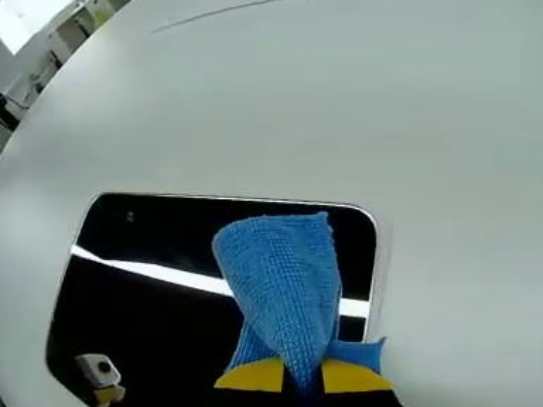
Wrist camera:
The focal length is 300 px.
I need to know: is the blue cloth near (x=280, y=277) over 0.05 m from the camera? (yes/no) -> Yes.
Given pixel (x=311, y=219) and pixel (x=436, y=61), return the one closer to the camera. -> Pixel (x=311, y=219).
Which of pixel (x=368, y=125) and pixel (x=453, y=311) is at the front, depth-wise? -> Pixel (x=453, y=311).
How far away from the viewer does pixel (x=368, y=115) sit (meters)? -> Roughly 0.181 m.
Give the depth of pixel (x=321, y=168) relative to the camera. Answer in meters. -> Roughly 0.171 m.
